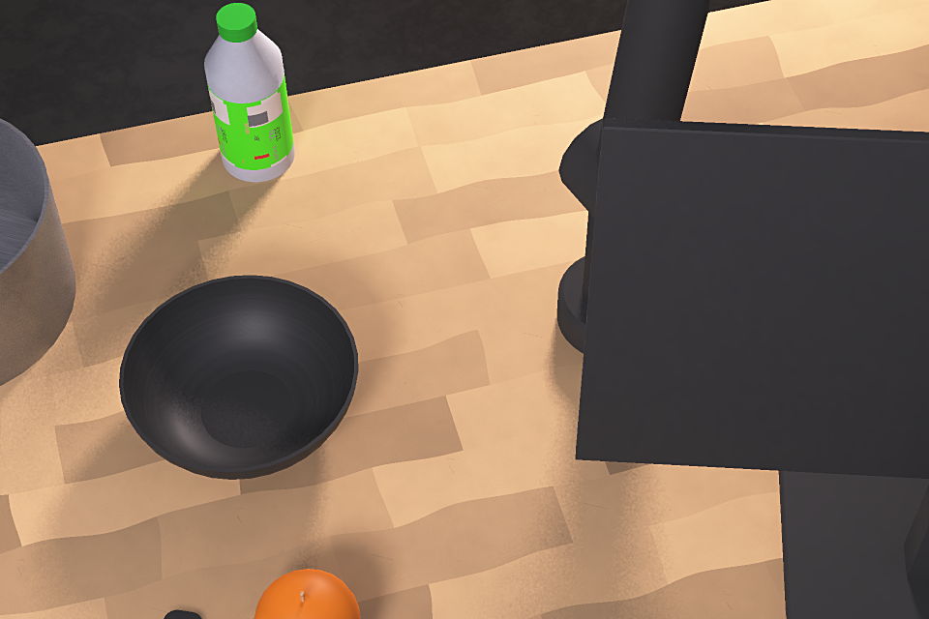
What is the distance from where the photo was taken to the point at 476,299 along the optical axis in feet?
4.248

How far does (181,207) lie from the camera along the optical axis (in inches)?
53.31

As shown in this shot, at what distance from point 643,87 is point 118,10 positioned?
1.886m

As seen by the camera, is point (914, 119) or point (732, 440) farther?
point (914, 119)

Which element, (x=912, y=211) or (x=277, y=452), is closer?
(x=912, y=211)

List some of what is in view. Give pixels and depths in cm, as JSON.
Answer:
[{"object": "bottle", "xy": [249, 98], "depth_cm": 129.1}]

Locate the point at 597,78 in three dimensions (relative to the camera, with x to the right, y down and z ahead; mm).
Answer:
(115, -200, 1436)

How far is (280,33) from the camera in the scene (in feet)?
8.974

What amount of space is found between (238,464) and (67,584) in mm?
145

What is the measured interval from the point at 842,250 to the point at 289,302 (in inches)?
18.97

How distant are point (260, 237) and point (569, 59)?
324 mm

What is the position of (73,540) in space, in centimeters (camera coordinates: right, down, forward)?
(-27.7, 16.3, 117.1)

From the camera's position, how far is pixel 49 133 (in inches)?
102.61

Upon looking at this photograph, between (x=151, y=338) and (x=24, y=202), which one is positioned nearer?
(x=151, y=338)

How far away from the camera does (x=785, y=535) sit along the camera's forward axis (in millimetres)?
1157

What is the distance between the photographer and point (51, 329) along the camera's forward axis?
1.262m

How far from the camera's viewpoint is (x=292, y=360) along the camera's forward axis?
125.1 centimetres

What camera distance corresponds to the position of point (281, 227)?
1.340m
